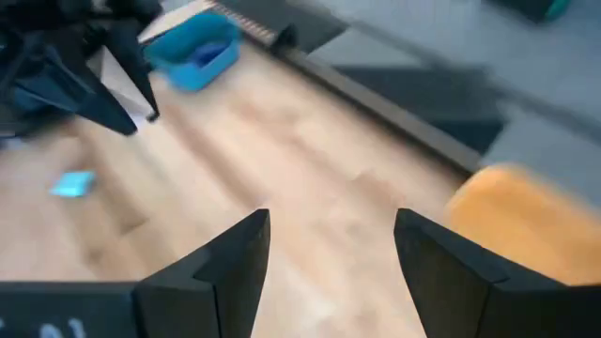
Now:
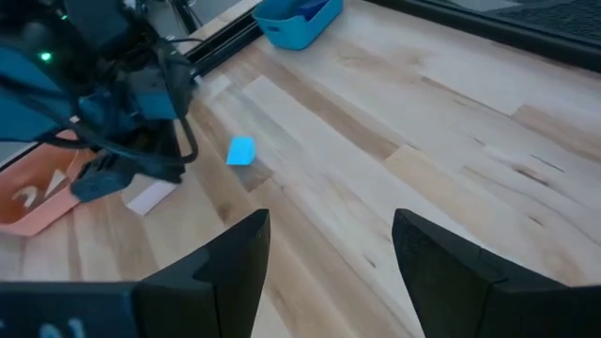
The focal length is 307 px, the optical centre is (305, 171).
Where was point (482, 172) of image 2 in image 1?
[326, 230]
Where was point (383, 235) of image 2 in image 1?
hidden
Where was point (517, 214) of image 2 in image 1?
[344, 268]
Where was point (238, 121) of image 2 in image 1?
[120, 159]
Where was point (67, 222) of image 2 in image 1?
out of view
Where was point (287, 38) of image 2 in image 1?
[181, 79]
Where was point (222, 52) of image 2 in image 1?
hidden
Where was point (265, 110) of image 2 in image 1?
[150, 151]
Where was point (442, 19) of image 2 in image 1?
[320, 84]
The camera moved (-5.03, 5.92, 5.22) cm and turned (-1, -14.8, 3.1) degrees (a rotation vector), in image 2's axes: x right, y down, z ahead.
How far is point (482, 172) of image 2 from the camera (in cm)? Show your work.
Same point in image 1: (326, 230)
Lens distortion: small
Corrected for the turn = (326, 230) rotated by (1, 14.8, -3.1) degrees = (412, 224)
Shift in x = 412 - 482 = -70 px
Pixels from centre = 412 - 305 = 107 px
Depth = (focal length * move right - pixels from centre * move ahead) / shift = (307 * (-5.03) - 107 * 5.22) / (-70) = (-1544.21 - 558.54) / (-70) = -2102.75 / (-70) = 30.0 cm
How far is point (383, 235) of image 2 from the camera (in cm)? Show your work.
Same point in image 1: hidden, so can't triangulate
Depth ~ 28.8 cm
